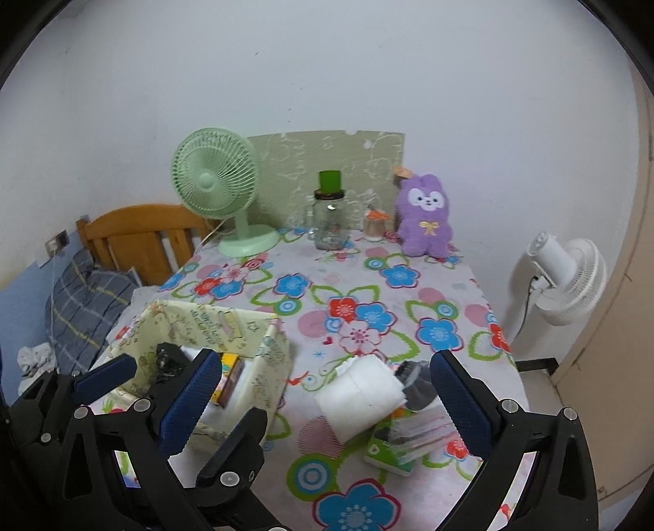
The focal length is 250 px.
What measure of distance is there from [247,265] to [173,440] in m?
0.527

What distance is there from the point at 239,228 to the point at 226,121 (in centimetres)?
33.0

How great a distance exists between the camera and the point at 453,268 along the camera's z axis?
52.0cm

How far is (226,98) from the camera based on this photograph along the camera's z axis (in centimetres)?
53.6

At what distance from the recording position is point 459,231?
26.05 inches

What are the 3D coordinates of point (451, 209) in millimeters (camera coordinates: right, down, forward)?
(360, -199, 631)

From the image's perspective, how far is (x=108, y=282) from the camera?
0.770 m

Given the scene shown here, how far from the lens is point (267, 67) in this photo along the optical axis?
1.571 ft

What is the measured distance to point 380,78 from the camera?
46.9 centimetres

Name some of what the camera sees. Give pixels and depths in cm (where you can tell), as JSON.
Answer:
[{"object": "white soft tissue pack", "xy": [360, 396], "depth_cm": 24.7}, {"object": "green-edged packet", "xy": [403, 441], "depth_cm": 18.7}, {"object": "pale yellow fabric box", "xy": [213, 323], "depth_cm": 29.5}, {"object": "yellow cartoon tissue pack", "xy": [229, 378], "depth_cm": 27.7}, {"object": "white floor fan", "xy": [568, 278]}]

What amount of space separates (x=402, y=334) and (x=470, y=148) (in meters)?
0.537

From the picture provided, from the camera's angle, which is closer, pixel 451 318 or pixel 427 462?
pixel 427 462

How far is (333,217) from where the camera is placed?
562 mm

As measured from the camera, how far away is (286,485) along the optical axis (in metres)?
0.192

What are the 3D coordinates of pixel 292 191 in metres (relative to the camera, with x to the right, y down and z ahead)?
(-0.092, -0.251, 0.682)

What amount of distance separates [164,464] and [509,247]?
896 mm

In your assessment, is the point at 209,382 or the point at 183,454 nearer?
the point at 209,382

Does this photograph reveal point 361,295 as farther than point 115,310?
No
